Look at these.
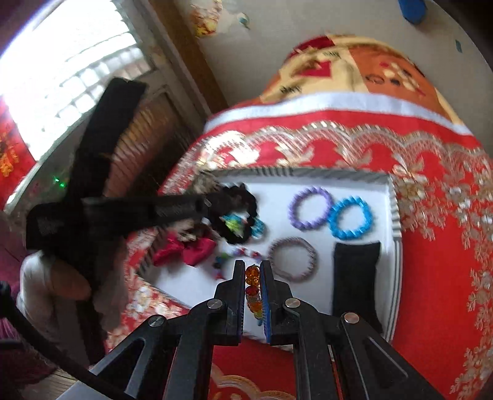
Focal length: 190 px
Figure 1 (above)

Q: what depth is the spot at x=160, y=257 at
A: About 26.1 cm.
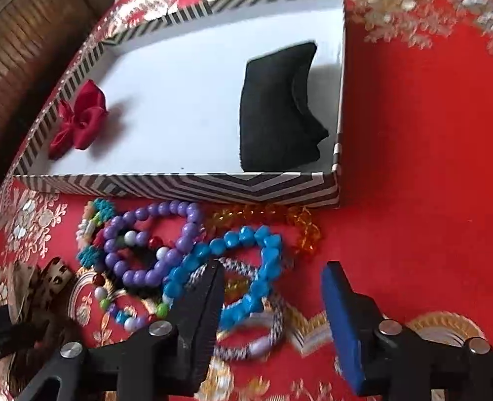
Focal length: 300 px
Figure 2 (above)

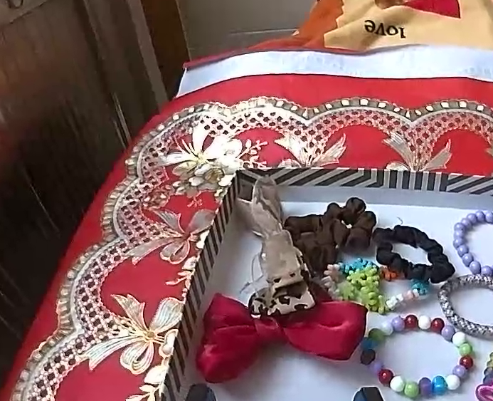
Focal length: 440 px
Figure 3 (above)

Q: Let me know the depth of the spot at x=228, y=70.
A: 53.2 cm.
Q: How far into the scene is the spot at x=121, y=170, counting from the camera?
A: Depth: 48.1 cm.
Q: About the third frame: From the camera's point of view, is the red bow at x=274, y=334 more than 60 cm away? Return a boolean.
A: false
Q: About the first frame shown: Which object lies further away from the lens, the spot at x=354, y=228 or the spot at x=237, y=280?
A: The spot at x=354, y=228 lies farther out.
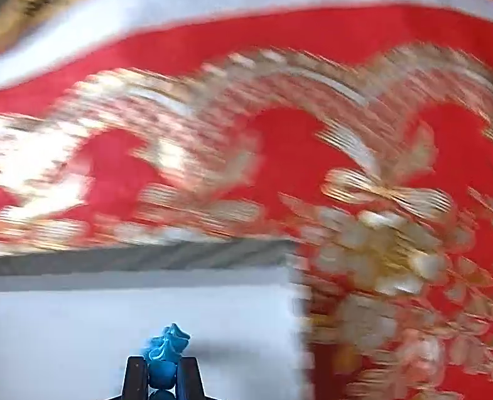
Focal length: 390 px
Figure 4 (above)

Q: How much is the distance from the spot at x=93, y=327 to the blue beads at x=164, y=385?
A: My estimate is 8.1 cm.
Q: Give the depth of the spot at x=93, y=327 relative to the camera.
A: Roughly 17.2 cm from the viewpoint.
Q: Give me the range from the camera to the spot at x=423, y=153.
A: Roughly 21.2 cm.
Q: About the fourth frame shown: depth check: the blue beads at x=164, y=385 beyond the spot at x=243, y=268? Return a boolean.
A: false
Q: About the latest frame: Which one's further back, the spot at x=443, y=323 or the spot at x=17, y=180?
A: The spot at x=17, y=180, it's more distant.
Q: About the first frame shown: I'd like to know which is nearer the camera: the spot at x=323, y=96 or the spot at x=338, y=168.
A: Closer: the spot at x=338, y=168
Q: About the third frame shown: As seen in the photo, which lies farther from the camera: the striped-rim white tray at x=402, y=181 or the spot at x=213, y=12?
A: The spot at x=213, y=12, by depth.
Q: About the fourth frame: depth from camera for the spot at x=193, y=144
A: Depth: 22.8 cm.
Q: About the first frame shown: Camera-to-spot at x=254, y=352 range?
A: About 16.6 cm from the camera.
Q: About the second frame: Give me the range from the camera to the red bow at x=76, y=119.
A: Somewhere near 28.4 cm.
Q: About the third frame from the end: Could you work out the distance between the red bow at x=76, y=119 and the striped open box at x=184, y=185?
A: 20.3 cm or so.
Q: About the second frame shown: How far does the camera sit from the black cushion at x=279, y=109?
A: 16.4 cm or so.
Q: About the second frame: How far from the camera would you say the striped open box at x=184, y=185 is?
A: Depth: 17.1 cm.
